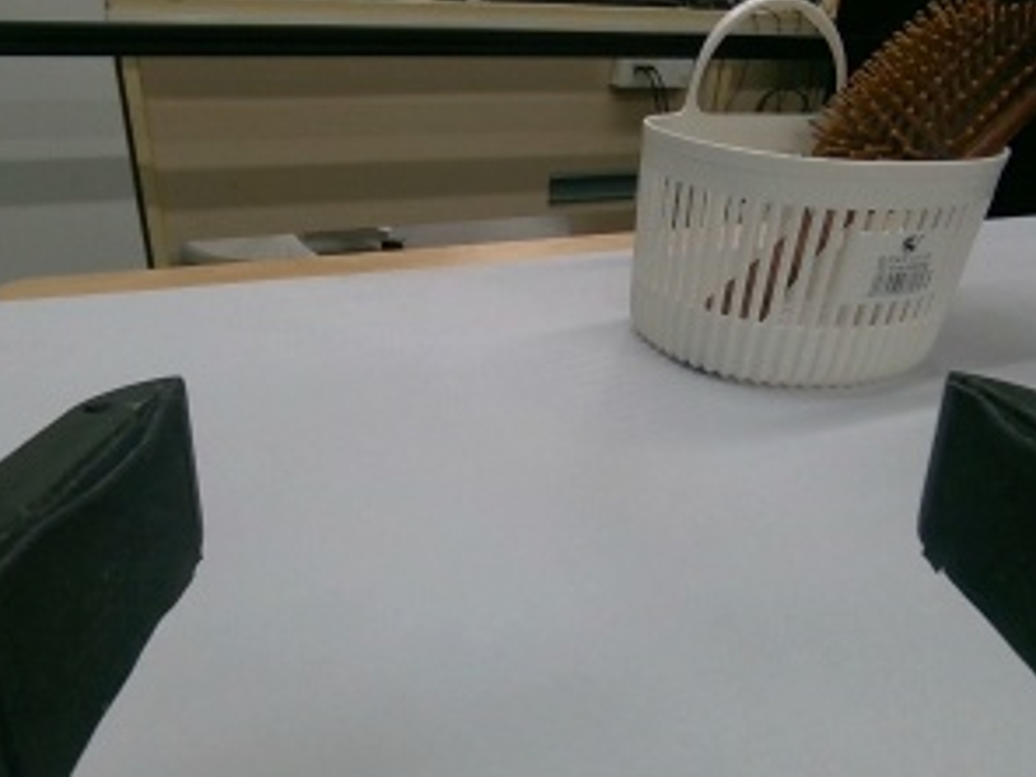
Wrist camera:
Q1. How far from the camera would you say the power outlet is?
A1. Approx. 153.5 centimeters

